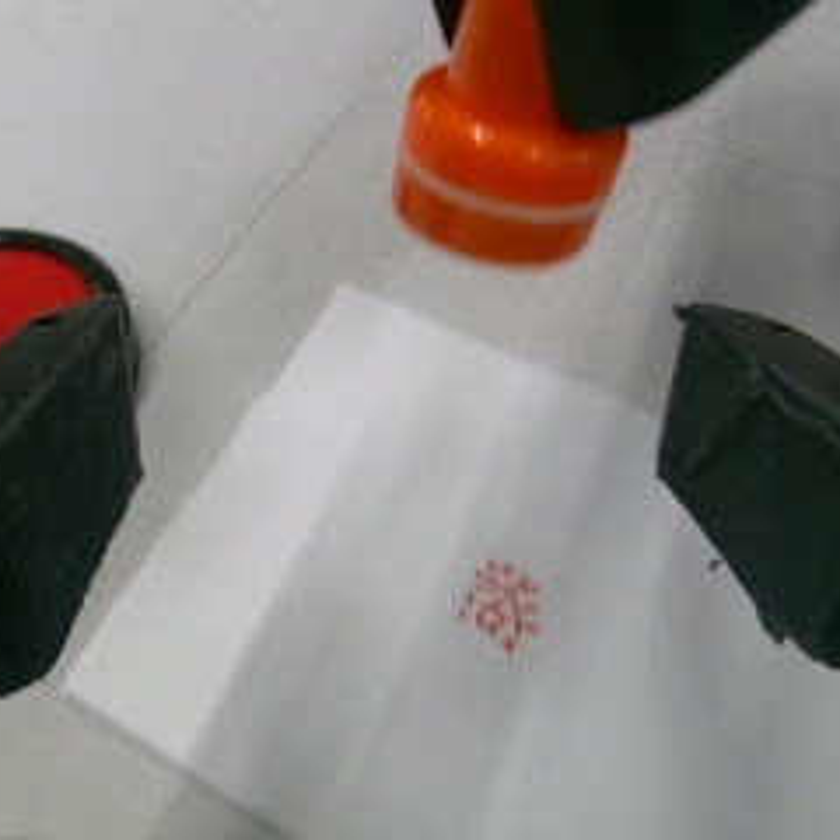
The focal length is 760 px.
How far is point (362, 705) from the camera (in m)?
0.136
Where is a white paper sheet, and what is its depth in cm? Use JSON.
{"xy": [428, 642], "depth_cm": 14.2}
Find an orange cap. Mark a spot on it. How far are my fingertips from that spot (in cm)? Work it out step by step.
Where the fingertips would meet: at (383, 387), depth ≈ 10.8 cm
Orange cap: at (502, 187), depth ≈ 8.4 cm
Ahead = object depth − fingertip depth = 8.4 − 10.8 = -2.4 cm
Right of the fingertips ≈ 1.2 cm
Down from the fingertips ≈ -2.1 cm
Distance = √(ahead² + right² + down²) = √((-2.4)² + 1.2² + (-2.1)²) = 3.4 cm
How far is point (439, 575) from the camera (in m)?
0.149
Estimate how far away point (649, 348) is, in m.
0.177
